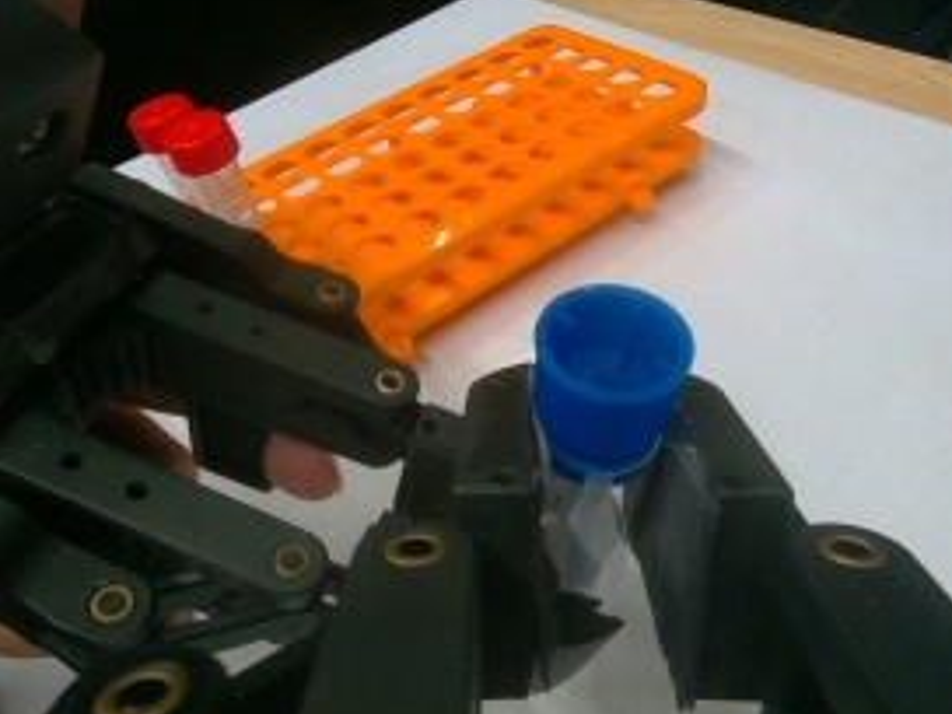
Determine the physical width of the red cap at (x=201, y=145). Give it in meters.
0.019 meters

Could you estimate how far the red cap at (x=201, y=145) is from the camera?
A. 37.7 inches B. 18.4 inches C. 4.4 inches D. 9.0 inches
D

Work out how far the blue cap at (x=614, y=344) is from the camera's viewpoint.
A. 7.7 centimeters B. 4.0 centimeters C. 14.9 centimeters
A

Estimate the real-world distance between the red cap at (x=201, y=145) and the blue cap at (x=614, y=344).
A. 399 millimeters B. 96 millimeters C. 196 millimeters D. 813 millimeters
C

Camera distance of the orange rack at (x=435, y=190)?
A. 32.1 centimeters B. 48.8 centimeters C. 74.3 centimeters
A

